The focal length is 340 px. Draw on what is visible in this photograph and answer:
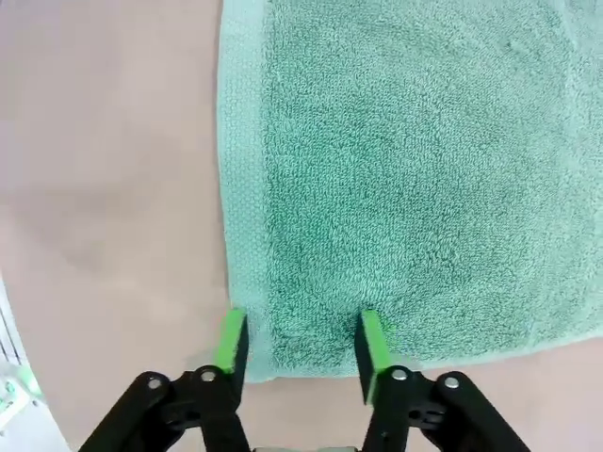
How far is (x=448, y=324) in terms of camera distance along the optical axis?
0.520 feet

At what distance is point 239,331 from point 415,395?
2.74 inches

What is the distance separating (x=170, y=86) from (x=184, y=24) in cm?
2.8

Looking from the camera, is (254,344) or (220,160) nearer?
(220,160)

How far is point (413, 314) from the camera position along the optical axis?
155mm

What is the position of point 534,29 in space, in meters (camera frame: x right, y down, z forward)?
(0.117, -0.103, 0.120)

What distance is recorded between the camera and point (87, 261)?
0.145 meters

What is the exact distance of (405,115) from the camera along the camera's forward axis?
0.433ft

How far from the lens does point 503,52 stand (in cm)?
12.4

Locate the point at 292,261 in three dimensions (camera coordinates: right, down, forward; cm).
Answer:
(-0.5, 1.2, 14.7)

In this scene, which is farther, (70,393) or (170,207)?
(70,393)

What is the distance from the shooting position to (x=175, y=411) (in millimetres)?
84

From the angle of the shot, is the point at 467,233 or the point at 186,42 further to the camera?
the point at 467,233

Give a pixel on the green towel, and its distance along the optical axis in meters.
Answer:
(415, 180), 0.139 meters

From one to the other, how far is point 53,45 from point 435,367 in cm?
26.0

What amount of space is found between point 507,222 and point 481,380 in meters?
0.096

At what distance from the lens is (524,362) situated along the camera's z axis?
0.170 meters

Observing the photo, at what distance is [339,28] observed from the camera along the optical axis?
0.401ft
